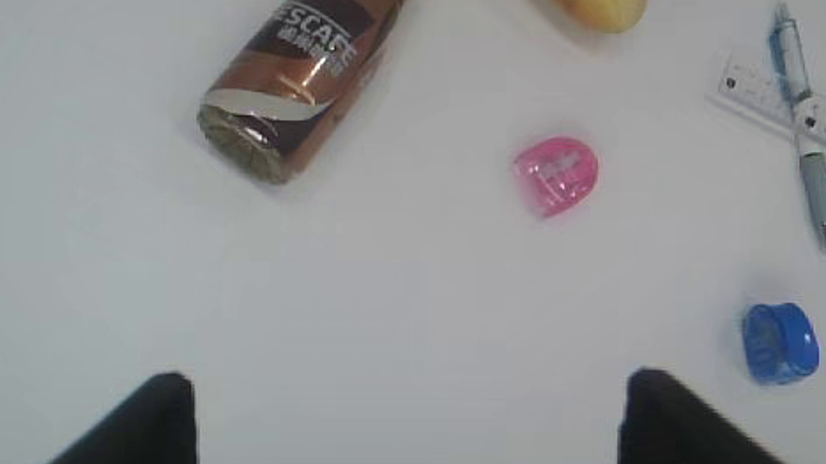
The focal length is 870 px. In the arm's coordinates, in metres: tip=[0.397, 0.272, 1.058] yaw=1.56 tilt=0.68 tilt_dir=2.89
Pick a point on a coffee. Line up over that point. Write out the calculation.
Coffee: at (319, 48)
Spot straight below the gripper: (278, 453)
Offset right in the picture ≈ 0.006 m
Offset up in the picture ≈ 0.179 m
Picture right, in the arm's axes = (cos(yaw), sin(yaw)) = (cos(1.56), sin(1.56)) = (0.011, 1.000)
Picture up, in the arm's axes = (-sin(yaw), cos(yaw)) = (-1.000, 0.011)
Move = offset right · picture right + offset up · picture up = 0.006 · (0.011, 1.000) + 0.179 · (-1.000, 0.011) = (-0.179, 0.008) m
Goal = tip + move = (0.397, 0.272) + (-0.179, 0.008) = (0.218, 0.280) m
Length of the move = √((-0.179)² + 0.008²) = 0.179 m
Lined up before the move (within 0.02 m)? 0.179 ≥ 0.02, so no
